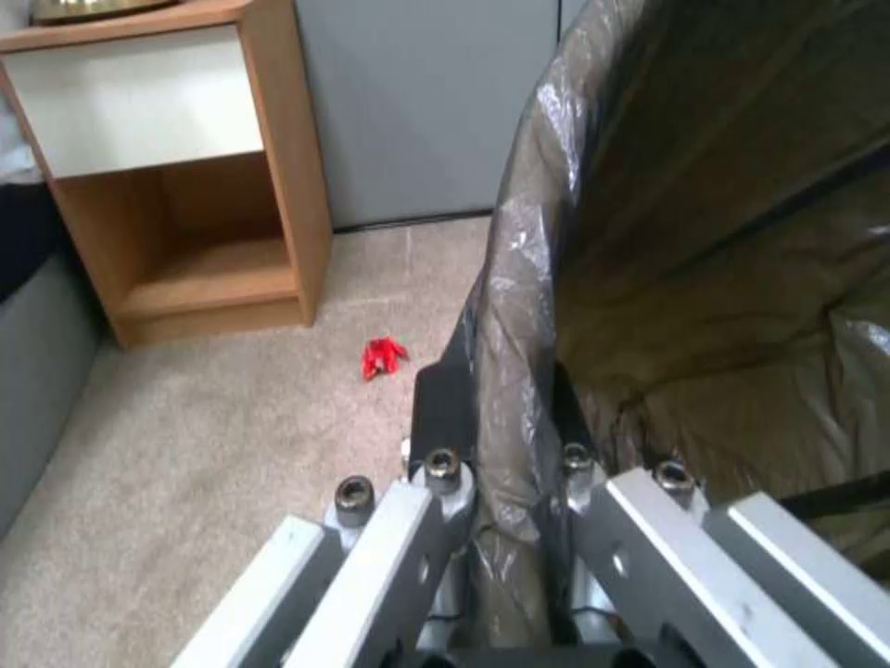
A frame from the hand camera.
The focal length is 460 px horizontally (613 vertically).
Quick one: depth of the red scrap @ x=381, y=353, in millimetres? Approx. 845 mm.
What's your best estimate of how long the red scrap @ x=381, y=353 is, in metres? Approx. 0.083 m.
